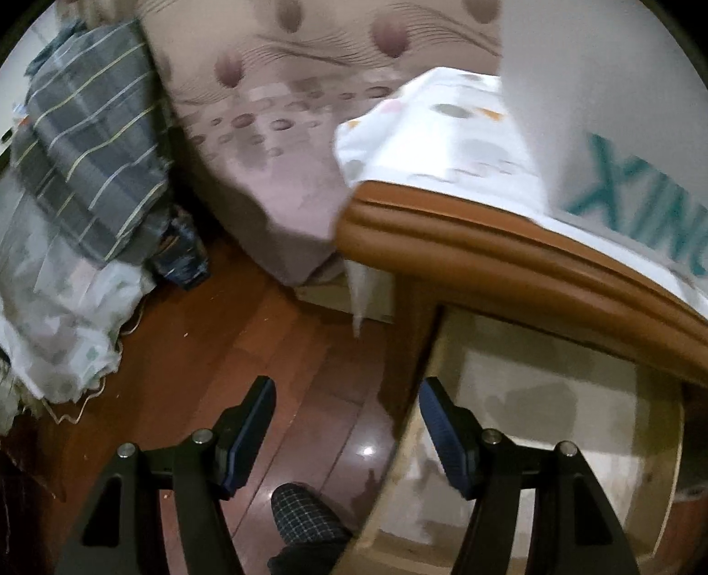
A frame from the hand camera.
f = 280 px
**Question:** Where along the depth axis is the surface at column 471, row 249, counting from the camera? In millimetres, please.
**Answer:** Roughly 102 millimetres

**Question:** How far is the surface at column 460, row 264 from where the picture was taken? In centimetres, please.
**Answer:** Roughly 10.5 centimetres

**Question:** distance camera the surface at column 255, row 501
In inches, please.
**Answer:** Roughly 16.5 inches

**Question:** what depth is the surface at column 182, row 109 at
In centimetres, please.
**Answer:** Roughly 41.3 centimetres

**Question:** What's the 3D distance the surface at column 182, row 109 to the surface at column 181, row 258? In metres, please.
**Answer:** Roughly 0.437 metres

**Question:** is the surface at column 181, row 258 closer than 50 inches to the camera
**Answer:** Yes

